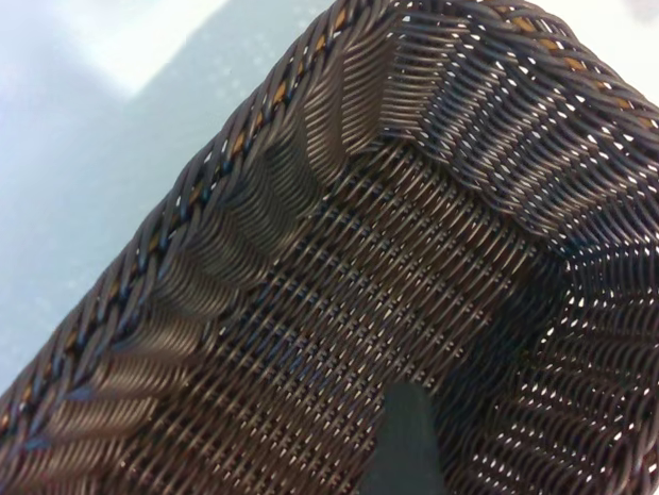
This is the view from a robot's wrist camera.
* **measured depth of the surface at <184, 139> (inches):** 9.3
* **depth at the surface at <32, 235> (inches):** 8.8
* **distance between the surface at <347, 209> and the surface at <259, 489> (inches):** 4.5
* **camera-to-surface at <192, 62> distance (inches):** 9.3
* **the surface at <347, 209> depth value (inches):** 8.7
* **depth of the surface at <107, 238> (inches):** 9.0
* **line length the surface at <32, 235> to the surface at <184, 139> (inches):** 2.8
* **the surface at <259, 489> distance to camera (inches):** 8.5
